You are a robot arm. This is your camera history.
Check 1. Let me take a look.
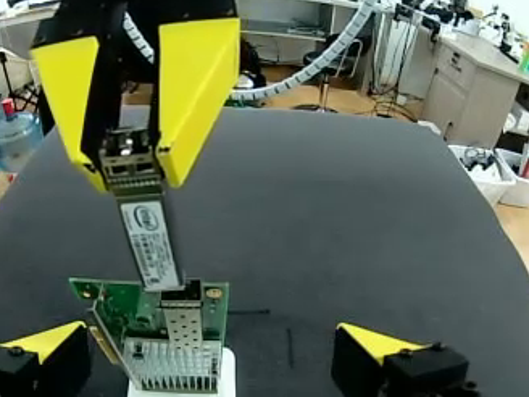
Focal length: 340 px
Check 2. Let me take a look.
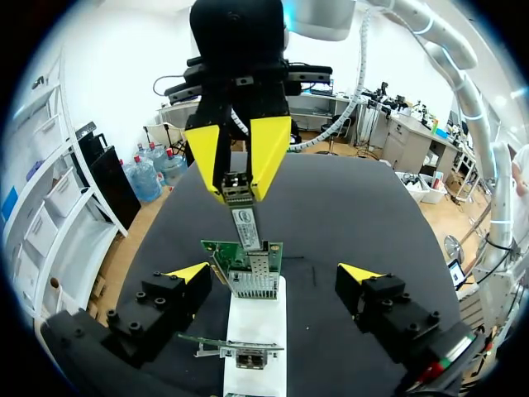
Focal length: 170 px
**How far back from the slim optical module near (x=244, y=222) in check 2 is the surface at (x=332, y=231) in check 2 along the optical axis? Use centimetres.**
Close to 21.5 centimeters.

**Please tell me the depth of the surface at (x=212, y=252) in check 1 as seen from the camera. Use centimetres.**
It's 32.7 centimeters away.

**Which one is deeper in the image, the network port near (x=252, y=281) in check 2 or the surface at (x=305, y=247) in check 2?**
The surface at (x=305, y=247) in check 2 is further away.

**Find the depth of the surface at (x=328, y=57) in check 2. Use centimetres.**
184.6 centimeters, roughly.

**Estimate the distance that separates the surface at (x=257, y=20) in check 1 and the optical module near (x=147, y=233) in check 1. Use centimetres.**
It comes to 272.9 centimeters.

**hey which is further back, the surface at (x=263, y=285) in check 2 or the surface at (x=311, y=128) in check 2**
I think the surface at (x=311, y=128) in check 2.

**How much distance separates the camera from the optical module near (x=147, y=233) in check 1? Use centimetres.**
9.9 centimeters, roughly.

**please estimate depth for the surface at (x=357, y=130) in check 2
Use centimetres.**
It's about 219.0 centimeters away.

